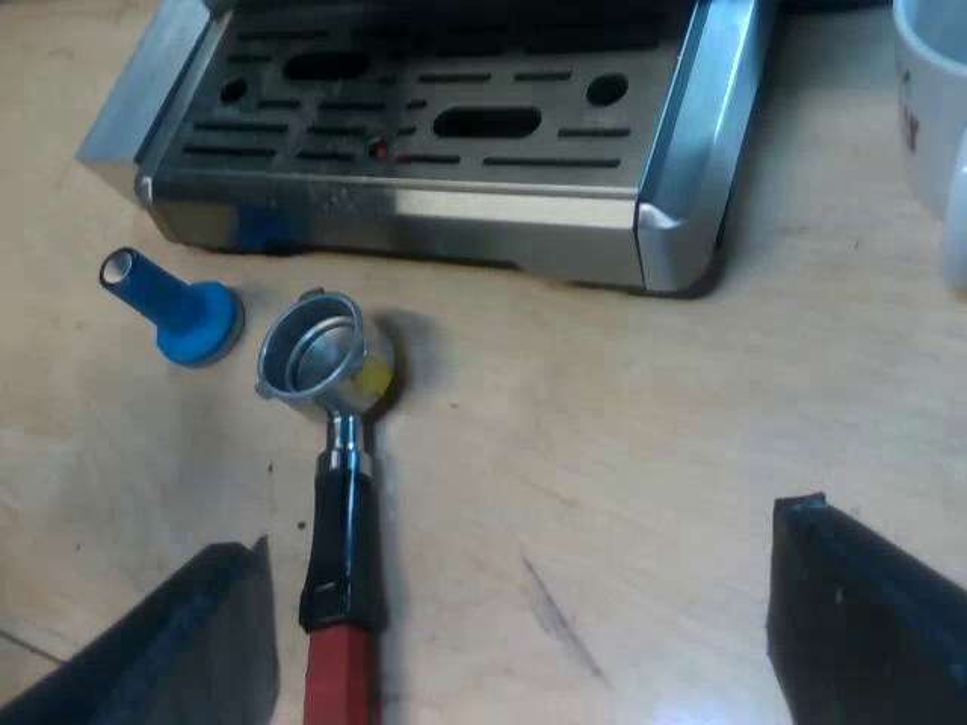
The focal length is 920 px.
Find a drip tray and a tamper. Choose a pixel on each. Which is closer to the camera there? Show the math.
Drip tray: pixel (438, 144), depth: about 43.7 cm
Tamper: pixel (174, 310), depth: about 49.0 cm
Compare the depths: 43.7 < 49.0
Answer: drip tray
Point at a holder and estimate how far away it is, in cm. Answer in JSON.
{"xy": [340, 514], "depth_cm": 41.1}
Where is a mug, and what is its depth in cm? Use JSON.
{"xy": [937, 106], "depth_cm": 32.8}
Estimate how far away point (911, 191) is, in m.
0.399
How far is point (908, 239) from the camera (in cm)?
38.9
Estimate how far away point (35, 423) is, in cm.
54.7
